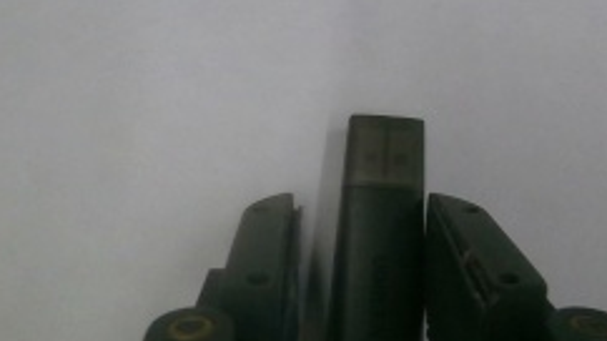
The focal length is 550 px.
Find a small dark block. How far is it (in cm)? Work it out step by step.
Position in the image: (377, 284)
Endpoints: (335, 273), (423, 275)
Span in the image = √((423 - 335)² + (275 - 273)²) = 88 px
Real span ≈ 1.5 cm
Depth = focal length × real span / span in the image = 550 × 1.5 / 88 = 9.4 cm
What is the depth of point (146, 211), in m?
0.112
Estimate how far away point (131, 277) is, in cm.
10.8
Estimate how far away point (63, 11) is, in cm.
12.3
